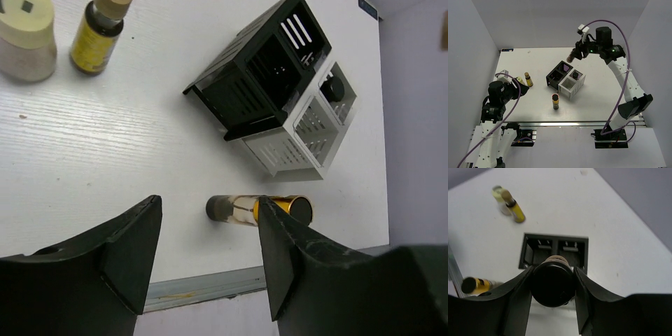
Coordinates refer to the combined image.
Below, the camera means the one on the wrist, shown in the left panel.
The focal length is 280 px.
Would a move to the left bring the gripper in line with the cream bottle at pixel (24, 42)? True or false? True
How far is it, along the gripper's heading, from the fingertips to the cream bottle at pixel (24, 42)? 0.160 meters
